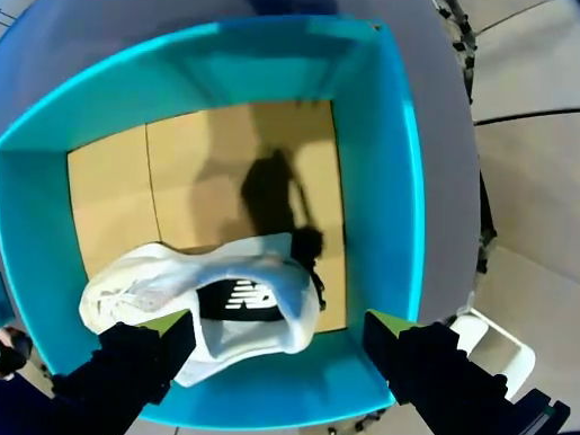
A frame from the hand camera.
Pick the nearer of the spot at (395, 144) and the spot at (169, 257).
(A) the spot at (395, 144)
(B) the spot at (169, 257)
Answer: (A)
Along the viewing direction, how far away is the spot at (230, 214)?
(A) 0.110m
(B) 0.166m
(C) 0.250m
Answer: (C)
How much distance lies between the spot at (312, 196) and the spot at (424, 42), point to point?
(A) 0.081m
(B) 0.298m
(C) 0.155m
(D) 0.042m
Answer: (B)
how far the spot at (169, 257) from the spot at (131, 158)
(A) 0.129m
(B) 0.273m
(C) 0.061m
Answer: (A)
